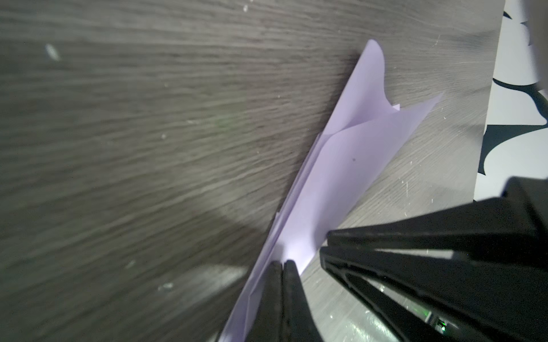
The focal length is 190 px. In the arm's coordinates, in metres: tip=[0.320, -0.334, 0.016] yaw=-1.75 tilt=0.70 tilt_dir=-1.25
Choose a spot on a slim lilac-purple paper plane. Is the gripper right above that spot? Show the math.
Slim lilac-purple paper plane: pixel (326, 197)
Spot straight below the gripper: (273, 269)
Offset right in the image: about 0.033 m
Offset up in the image: about 0.030 m
Image right, in the arm's axes = (cos(yaw), sin(yaw)) = (cos(-1.75), sin(-1.75)) = (-0.178, -0.984)
Image up, in the arm's axes = (-sin(yaw), cos(yaw)) = (0.984, -0.178)
Move = offset right * image right + offset up * image up = 0.033 * (-0.178, -0.984) + 0.030 * (0.984, -0.178) = (0.024, -0.038) m
Target = tip + move = (0.320, -0.334) + (0.024, -0.038) = (0.344, -0.372) m
Distance to move = sqrt(0.024^2 + (-0.038)^2) = 0.045 m
Lined up (within 0.02 m)? 0.045 >= 0.02, so no
